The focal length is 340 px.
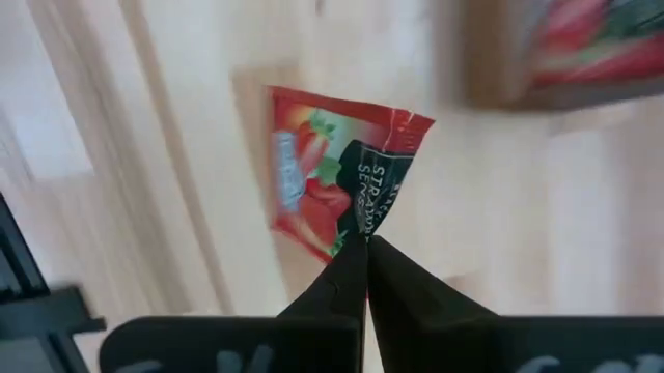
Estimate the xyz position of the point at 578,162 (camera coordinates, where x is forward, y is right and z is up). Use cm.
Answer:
(20.3, 14.9, 1.6)

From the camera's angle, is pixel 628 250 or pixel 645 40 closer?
pixel 645 40

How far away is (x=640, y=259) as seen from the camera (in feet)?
0.733

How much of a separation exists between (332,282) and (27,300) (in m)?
0.225

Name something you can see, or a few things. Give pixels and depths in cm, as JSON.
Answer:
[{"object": "red tea sachet", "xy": [337, 170], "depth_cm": 11.9}]

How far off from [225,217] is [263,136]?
0.175 feet

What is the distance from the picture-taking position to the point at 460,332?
0.141 ft

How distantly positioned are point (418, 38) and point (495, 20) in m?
0.041

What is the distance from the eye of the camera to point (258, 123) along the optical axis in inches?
7.31

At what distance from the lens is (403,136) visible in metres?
0.104

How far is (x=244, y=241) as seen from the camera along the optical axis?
0.669ft

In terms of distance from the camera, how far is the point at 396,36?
0.178m

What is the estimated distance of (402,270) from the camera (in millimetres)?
78

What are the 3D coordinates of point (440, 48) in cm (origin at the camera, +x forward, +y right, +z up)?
(18.1, 5.8, 7.6)

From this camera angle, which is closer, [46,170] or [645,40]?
[645,40]

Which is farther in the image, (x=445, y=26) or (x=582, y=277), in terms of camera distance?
(x=582, y=277)

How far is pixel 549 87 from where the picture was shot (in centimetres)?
13.8
